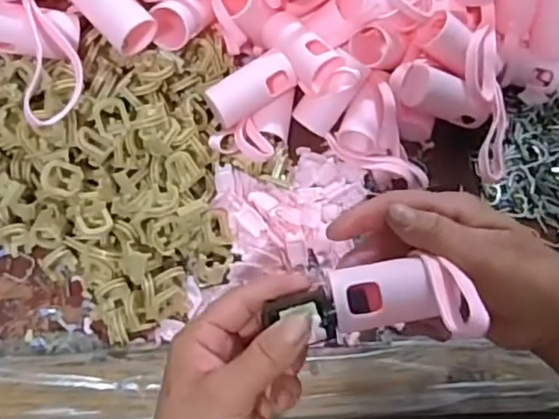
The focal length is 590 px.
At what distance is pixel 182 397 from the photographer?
27.5 cm

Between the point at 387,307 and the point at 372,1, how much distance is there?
8.91 inches

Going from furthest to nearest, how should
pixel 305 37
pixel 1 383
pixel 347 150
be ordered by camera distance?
pixel 347 150 → pixel 305 37 → pixel 1 383

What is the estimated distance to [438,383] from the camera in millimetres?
389

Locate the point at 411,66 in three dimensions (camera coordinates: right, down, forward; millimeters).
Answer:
(95, -104, 422)

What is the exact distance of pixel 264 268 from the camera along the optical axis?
0.41m

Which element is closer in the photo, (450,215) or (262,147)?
(450,215)

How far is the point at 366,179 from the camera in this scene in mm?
446

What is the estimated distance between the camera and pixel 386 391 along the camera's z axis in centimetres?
38.3

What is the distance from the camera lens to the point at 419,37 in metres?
0.43

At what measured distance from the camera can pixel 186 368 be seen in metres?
0.28

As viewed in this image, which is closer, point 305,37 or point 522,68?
point 305,37

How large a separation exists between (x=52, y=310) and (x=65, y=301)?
0.01 metres

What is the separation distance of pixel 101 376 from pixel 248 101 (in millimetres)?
204

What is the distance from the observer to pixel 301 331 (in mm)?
283

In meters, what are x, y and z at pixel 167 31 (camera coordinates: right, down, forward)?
(-0.079, -0.127, 0.406)

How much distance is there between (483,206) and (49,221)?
274 mm

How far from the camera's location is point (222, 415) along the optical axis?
268 mm

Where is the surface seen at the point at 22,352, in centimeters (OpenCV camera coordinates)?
(-16.7, 9.2, 38.2)

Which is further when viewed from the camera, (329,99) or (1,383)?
(329,99)

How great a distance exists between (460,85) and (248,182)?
0.17m

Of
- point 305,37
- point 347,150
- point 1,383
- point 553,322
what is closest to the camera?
point 553,322

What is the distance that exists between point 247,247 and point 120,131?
11.7 centimetres
